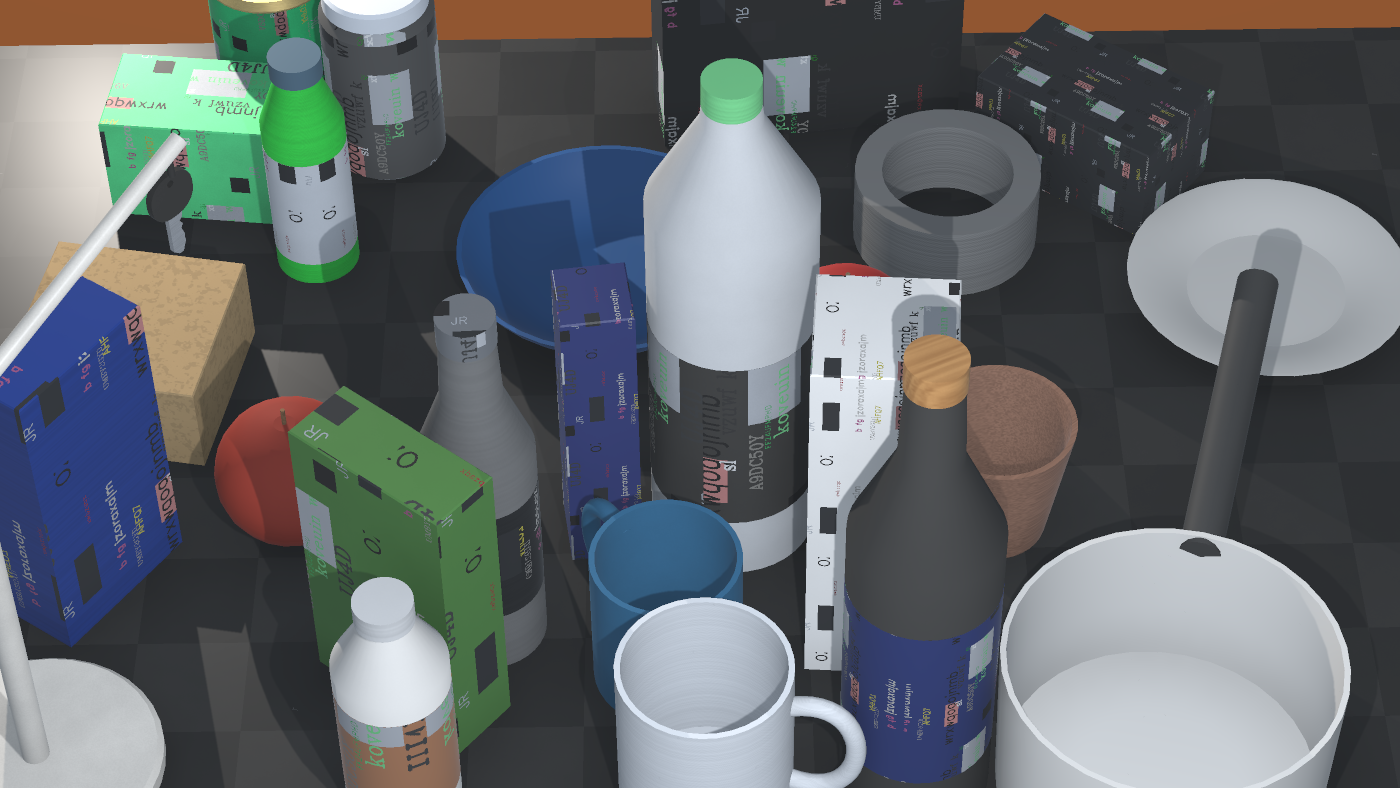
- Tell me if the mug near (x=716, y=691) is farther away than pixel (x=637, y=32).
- Nope
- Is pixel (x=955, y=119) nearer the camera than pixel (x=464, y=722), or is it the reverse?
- Pixel (x=464, y=722)
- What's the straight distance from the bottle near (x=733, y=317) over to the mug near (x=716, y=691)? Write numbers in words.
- Nineteen centimetres
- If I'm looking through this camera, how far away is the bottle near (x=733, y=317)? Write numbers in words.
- One hundred seventy centimetres
